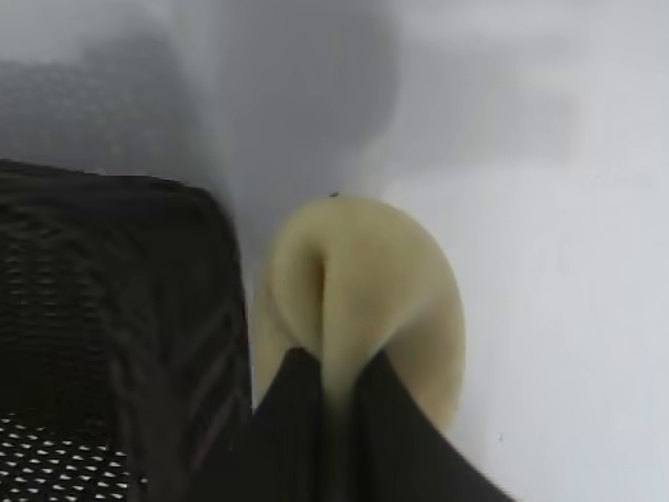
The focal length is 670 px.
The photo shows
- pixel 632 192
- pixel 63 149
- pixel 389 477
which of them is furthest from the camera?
pixel 63 149

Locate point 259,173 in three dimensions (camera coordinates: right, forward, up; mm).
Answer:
(-32, 281, 32)

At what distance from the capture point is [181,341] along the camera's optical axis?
20.8 centimetres

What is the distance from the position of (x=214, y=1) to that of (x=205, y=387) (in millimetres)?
155

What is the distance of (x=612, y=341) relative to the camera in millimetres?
249

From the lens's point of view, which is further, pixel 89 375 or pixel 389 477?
pixel 89 375

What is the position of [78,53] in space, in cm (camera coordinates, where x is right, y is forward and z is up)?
(-11.6, 30.3, 8.9)

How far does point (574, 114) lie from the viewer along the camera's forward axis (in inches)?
9.03

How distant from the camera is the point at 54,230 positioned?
185 mm

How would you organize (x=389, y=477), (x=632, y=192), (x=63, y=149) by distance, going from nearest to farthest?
(x=389, y=477), (x=632, y=192), (x=63, y=149)

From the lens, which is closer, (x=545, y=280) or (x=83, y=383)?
(x=545, y=280)

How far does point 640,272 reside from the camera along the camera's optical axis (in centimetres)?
23.8

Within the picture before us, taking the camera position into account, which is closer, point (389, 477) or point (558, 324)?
point (389, 477)

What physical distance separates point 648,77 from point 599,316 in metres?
0.08

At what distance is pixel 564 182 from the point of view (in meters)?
0.24

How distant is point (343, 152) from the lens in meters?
0.26

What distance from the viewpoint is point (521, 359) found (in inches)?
10.37

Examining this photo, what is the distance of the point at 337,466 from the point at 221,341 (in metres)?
0.15

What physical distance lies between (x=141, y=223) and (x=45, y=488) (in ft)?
0.58

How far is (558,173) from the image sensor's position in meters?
0.24

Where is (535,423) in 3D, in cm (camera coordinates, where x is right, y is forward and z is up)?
(7.7, 26.7, -6.6)

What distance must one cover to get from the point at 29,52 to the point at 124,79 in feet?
0.17

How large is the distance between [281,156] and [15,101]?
0.14 m
